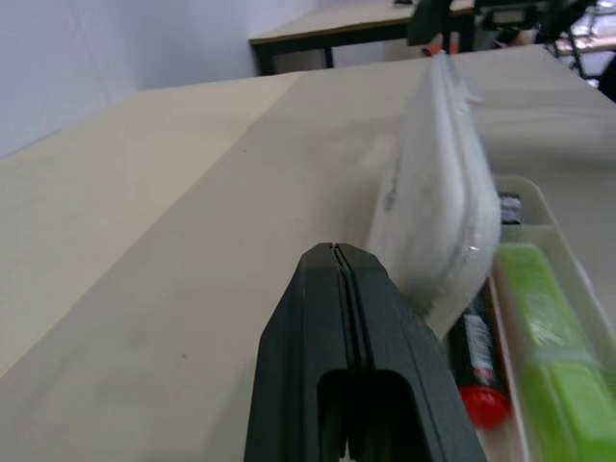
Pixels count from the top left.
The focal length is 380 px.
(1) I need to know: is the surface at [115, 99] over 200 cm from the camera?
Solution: No
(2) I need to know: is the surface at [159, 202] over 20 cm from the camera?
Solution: Yes
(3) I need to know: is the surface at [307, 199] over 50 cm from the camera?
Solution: No
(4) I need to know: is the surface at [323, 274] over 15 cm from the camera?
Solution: No
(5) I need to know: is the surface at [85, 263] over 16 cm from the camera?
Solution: Yes
